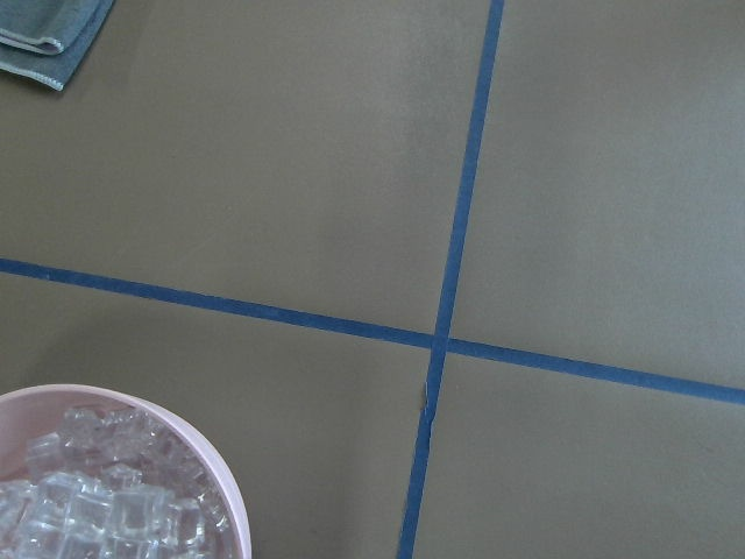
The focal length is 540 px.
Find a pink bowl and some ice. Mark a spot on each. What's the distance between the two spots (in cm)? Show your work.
Pink bowl: at (32, 412), depth ≈ 31.4 cm
Ice: at (44, 459), depth ≈ 33.4 cm
Gap in the image plane ≈ 3.5 cm
Depth gap = 33.4 − 31.4 = 2.0 cm
Distance = √(gap in the image plane² + depth gap²) = √(3.5² + 2.0²) = 4.0 cm
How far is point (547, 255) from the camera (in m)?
0.382
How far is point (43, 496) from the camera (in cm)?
31.3
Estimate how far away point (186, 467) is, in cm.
32.9
